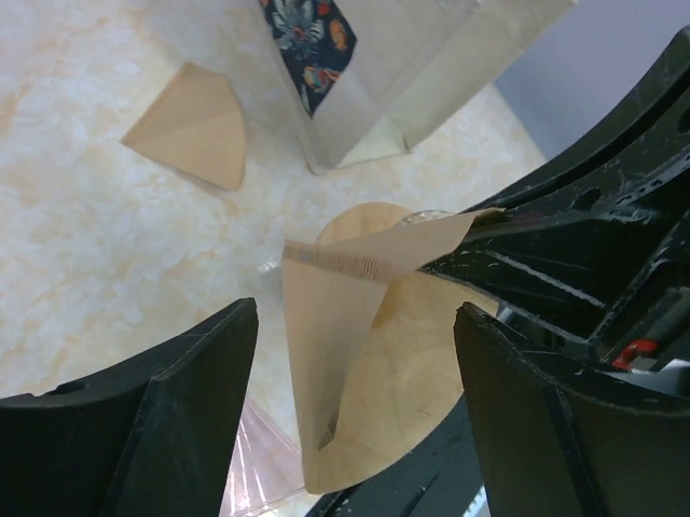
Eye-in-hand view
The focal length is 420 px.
Prompt: Roughly how far is the spot at pixel 256,367 from the spot at pixel 91,57 in the actual scene?
Response: 337 millimetres

Prompt: I want to know how far the spot at pixel 179,79 is from the camera.
Response: 427 millimetres

Prompt: Depth to the spot at pixel 342,127, please.
Response: 420 millimetres

